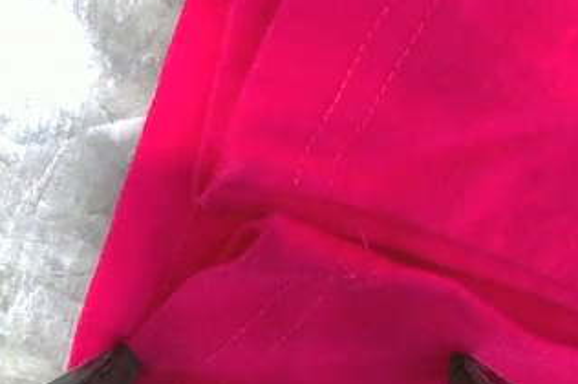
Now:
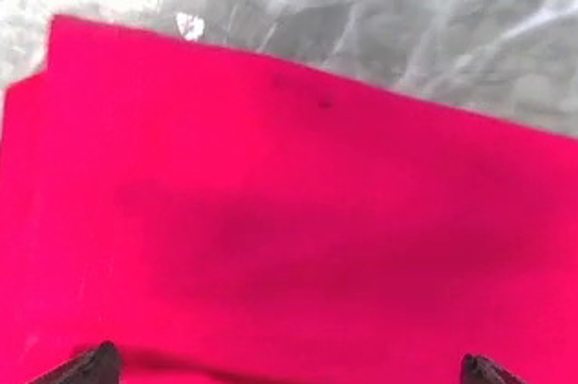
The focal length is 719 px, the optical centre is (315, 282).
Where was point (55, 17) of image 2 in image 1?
out of view
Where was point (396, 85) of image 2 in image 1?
out of view
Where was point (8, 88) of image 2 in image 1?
out of view
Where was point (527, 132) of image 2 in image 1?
out of view
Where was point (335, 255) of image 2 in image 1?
out of view
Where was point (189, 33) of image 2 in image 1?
out of view
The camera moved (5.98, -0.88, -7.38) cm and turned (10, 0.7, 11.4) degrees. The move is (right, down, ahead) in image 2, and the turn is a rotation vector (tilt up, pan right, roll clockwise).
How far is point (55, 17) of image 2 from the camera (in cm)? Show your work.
Same point in image 1: out of view, so can't triangulate
Estimated depth ~ 17.9 cm
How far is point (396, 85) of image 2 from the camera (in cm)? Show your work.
Same point in image 1: out of view, so can't triangulate
Estimated depth ~ 19.5 cm
